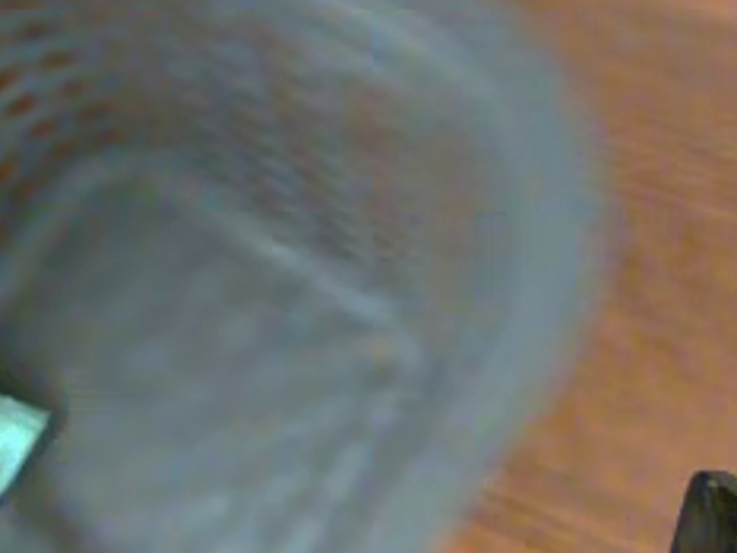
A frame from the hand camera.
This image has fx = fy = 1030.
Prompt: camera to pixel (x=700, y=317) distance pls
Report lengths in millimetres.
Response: about 499 mm

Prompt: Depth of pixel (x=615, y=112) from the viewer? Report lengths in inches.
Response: about 20.8 in

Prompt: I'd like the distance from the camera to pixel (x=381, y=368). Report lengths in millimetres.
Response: about 474 mm

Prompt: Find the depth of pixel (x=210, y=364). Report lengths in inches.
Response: about 19.1 in

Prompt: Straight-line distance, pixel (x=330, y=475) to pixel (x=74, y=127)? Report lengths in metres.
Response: about 0.204 m

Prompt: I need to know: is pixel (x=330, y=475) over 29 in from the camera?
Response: nope

